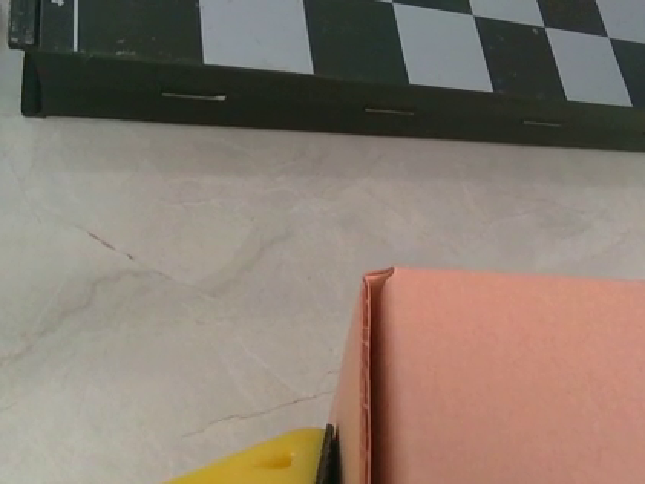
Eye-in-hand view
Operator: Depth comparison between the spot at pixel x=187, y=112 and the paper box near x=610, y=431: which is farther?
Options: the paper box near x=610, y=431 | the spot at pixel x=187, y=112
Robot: the spot at pixel x=187, y=112
